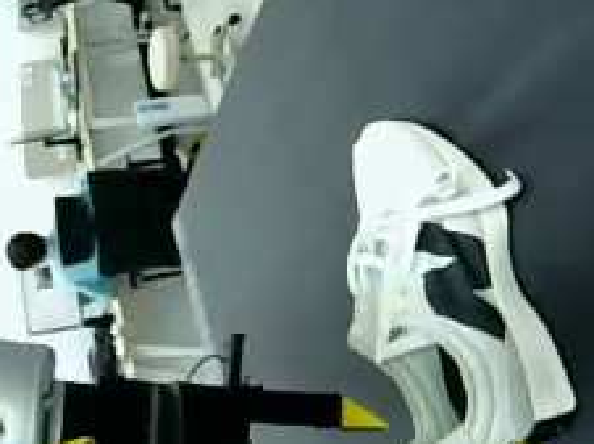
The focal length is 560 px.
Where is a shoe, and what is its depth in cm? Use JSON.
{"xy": [442, 313], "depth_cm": 36.4}
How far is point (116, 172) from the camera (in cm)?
231.1
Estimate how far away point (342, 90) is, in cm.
57.1
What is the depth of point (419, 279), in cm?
38.1
